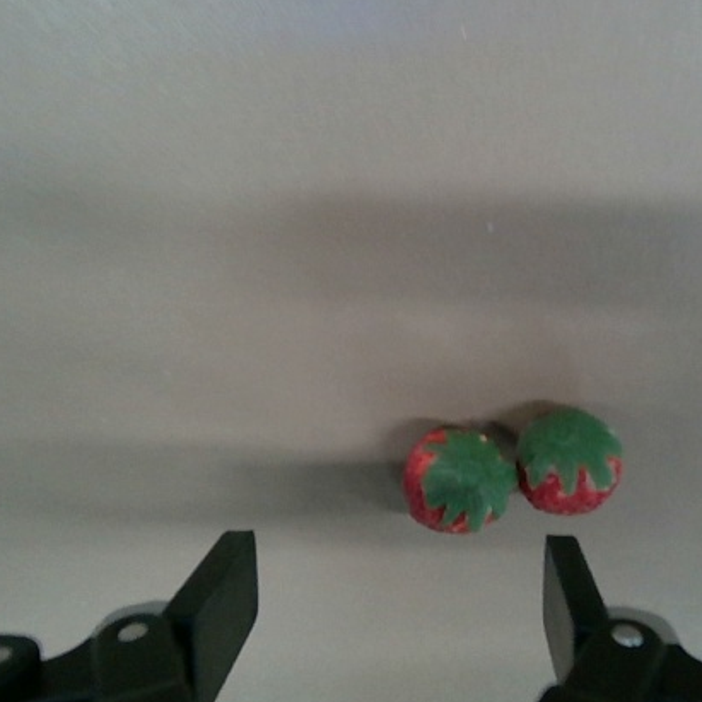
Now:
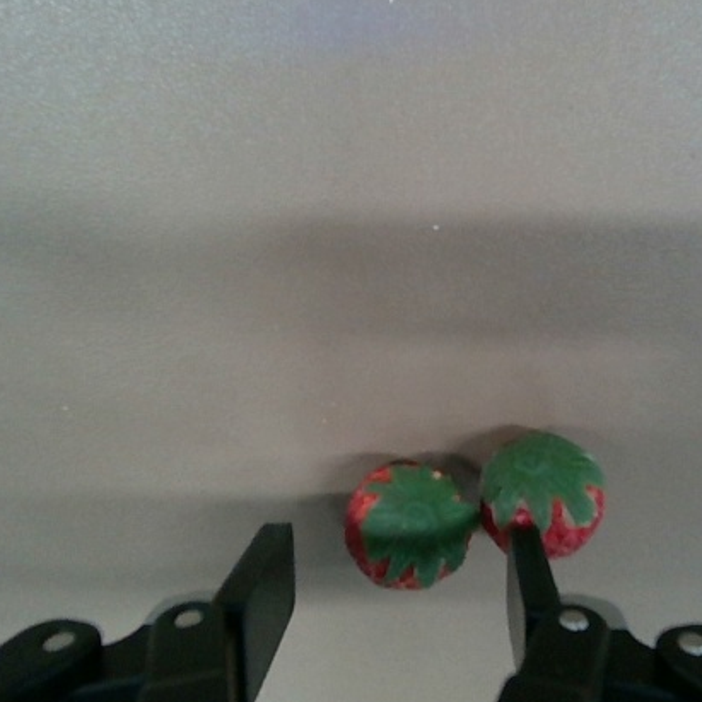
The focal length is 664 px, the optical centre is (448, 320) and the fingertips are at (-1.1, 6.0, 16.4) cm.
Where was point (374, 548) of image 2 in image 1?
[431, 498]
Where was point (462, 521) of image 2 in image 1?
[504, 478]
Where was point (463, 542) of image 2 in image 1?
[505, 495]
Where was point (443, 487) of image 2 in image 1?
[489, 449]
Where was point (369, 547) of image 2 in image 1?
[427, 496]
